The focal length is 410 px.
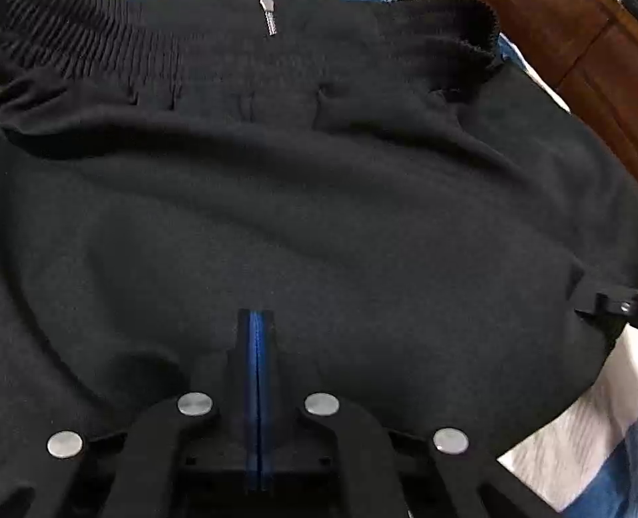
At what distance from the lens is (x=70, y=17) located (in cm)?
15.5

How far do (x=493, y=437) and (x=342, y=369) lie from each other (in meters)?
0.077

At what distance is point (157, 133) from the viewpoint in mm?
161

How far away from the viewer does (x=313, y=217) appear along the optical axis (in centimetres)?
17.2

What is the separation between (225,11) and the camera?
0.221 meters

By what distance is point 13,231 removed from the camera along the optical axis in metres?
0.122

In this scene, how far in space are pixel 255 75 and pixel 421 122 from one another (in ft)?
0.322

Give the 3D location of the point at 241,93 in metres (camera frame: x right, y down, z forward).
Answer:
(-0.040, -0.090, 0.207)

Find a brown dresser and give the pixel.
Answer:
(588, 27)

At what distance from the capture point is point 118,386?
10.9 centimetres

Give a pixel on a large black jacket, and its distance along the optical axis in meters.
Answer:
(254, 173), 0.173 meters

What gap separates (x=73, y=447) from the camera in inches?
2.34

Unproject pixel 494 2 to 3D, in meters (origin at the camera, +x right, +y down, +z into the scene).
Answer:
(0.515, -0.681, 0.900)

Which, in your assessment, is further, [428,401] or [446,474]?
[428,401]

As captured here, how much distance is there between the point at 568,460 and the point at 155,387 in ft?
0.791

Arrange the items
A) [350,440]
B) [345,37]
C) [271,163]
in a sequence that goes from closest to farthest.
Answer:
[350,440], [271,163], [345,37]

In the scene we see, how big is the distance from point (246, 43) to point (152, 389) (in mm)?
199

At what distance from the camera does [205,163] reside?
0.554ft

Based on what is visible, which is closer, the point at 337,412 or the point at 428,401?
the point at 337,412
